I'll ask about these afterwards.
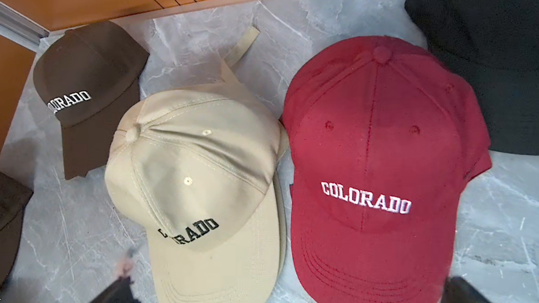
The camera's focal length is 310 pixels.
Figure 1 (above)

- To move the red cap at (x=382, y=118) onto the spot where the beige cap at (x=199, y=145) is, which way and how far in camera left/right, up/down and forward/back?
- left: 165 millimetres; down: 26 millimetres; forward: 65 millimetres
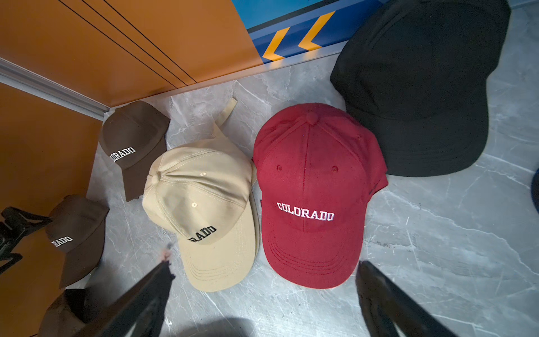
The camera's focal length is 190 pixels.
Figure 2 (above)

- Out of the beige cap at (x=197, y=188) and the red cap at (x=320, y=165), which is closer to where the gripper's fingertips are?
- the red cap
